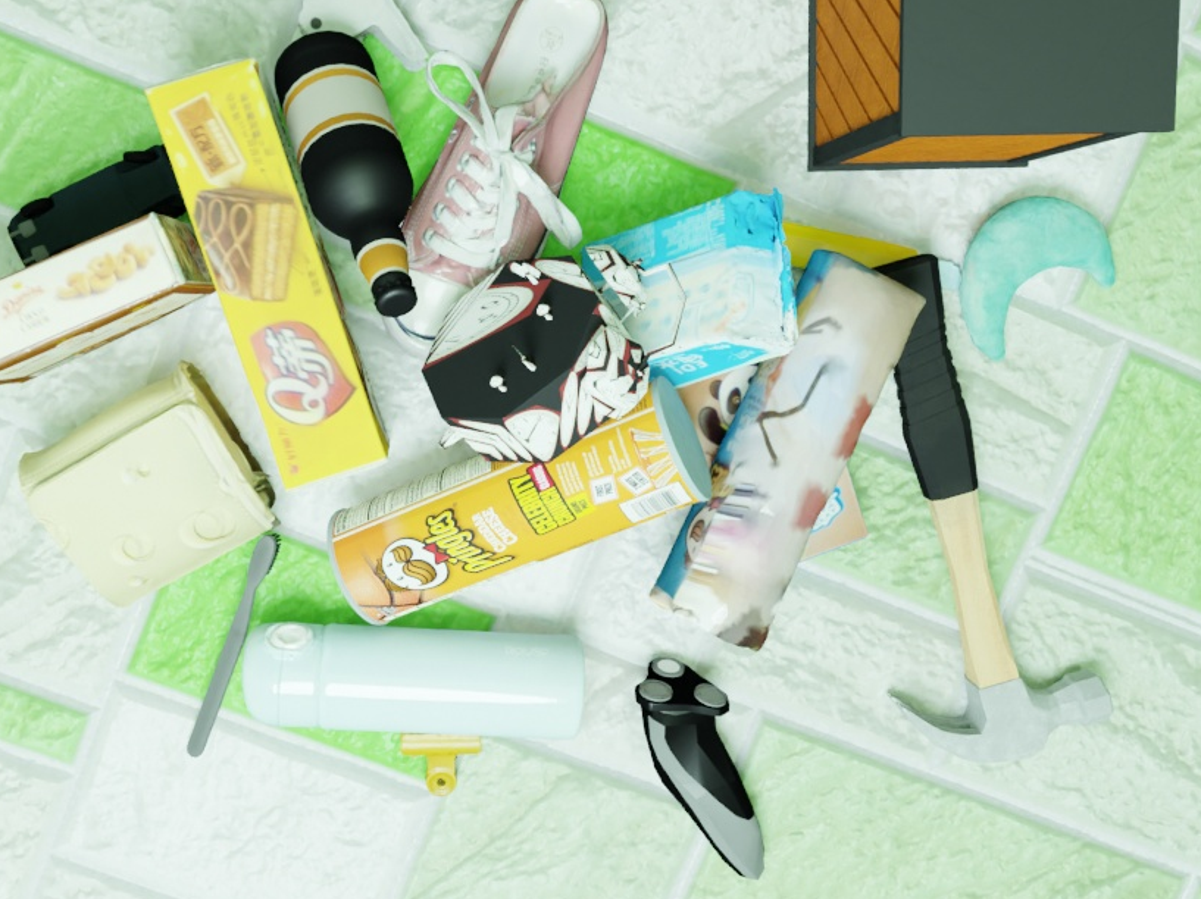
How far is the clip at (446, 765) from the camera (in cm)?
86.9
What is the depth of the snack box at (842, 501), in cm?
84.4
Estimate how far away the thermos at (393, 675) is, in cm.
83.5
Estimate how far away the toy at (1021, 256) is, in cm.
84.1
